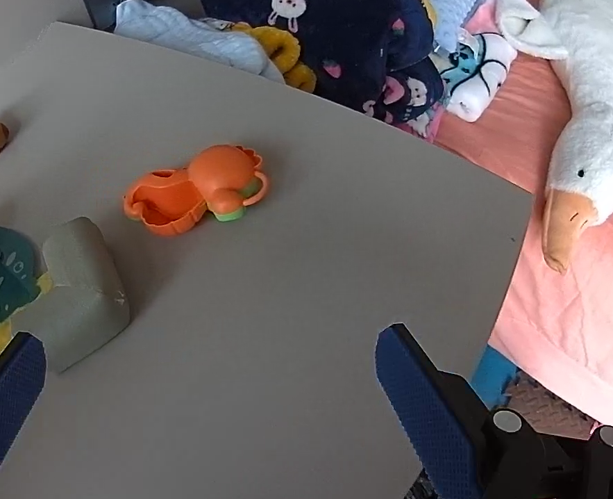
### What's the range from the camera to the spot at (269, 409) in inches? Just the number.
7.1

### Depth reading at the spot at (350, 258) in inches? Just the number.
8.6

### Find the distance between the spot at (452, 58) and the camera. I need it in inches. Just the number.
24.5

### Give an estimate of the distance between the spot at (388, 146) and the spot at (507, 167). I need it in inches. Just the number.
17.5

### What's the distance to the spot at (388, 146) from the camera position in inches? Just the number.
10.1

